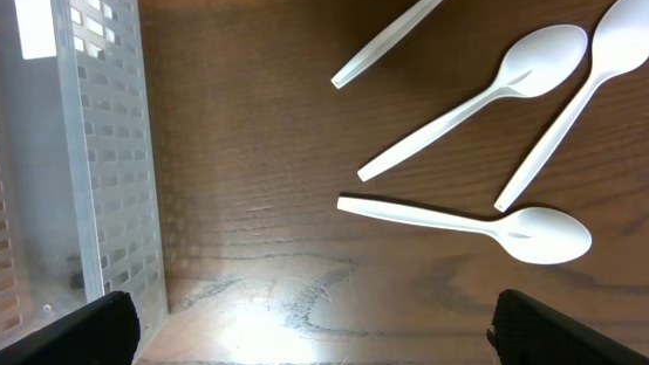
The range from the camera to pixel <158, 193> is 25.8 centimeters.
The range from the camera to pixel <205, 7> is 24.7 centimeters.
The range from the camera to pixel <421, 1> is 24.4 centimeters.
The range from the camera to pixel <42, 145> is 25.5 centimeters.
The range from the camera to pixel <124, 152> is 21.3 centimeters.
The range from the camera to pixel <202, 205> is 25.9 centimeters.
